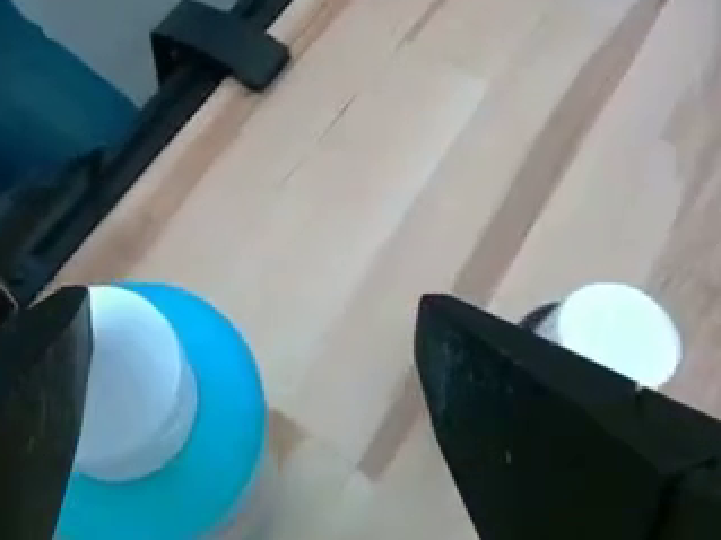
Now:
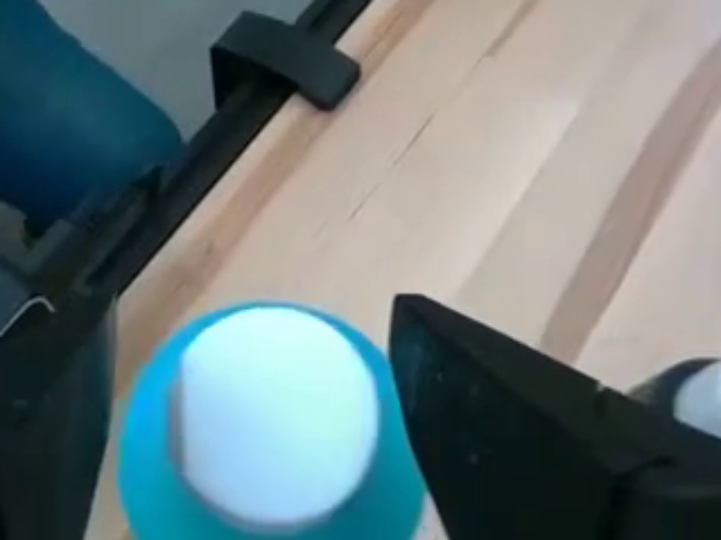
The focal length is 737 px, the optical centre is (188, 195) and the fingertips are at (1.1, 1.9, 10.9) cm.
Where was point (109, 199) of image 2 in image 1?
[48, 176]
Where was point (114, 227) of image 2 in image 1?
[56, 202]
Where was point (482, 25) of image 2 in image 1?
[404, 11]
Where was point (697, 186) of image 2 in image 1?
[594, 157]
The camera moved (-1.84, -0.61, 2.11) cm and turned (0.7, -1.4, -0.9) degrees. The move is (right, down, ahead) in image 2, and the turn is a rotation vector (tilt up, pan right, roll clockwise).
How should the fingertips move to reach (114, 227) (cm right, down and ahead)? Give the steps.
Match in image 1: (56, 202)
Lens distortion: small
With the camera's turn undone = (56, 202) rotated by (-0.7, 1.4, 0.9) degrees = (74, 209)
Disparity in x = 74 − 114 = -40 px
Pixels from centre = 74 − 188 = -114 px
Depth = (focal length × move right − pixels from centre × move ahead) ÷ disparity = (737 × (-1.84) − (-114) × 2.11) ÷ (-40) = (-1356.08 − (-240.54)) ÷ (-40) = -1115.54 ÷ (-40) = 27.9 cm
Right of the camera = (x − centre x) × depth ÷ focal length = (114 − 188) × 27.9 ÷ 737 = -2.8 cm
Down from the camera = (y − centre y) × depth ÷ focal length = (227 − 195) × 27.9 ÷ 737 = 1.2 cm
Offset = (right, down, depth) − fingertips = (-2.8, 1.2, 27.9) − (1.1, 1.9, 10.9) = (-3.9, -0.7, 17.0) cm
Between the fingers? no
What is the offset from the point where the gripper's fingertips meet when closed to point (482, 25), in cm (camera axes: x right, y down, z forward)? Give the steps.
Match in image 1: (404, 11)
Lens distortion: small
With the camera's turn undone = (404, 11) rotated by (-0.7, 1.4, 0.9) degrees = (426, 23)
Disparity in x = 426 − 482 = -56 px
Pixels from centre = 426 − 188 = 238 px
Depth = (focal length × move right − pixels from centre × move ahead) ÷ disparity = (737 × (-1.84) − 238 × 2.11) ÷ (-56) = (-1356.08 − 502.18) ÷ (-56) = -1858.26 ÷ (-56) = 33.2 cm
Right of the camera = (x − centre x) × depth ÷ focal length = (482 − 188) × 33.2 ÷ 737 = 13.2 cm
Down from the camera = (y − centre y) × depth ÷ focal length = (25 − 195) × 33.2 ÷ 737 = -7.7 cm
Offset = (right, down, depth) − fingertips = (13.2, -7.7, 33.2) − (1.1, 1.9, 10.9) = (12.1, -9.6, 22.3) cm
Between the fingers? no
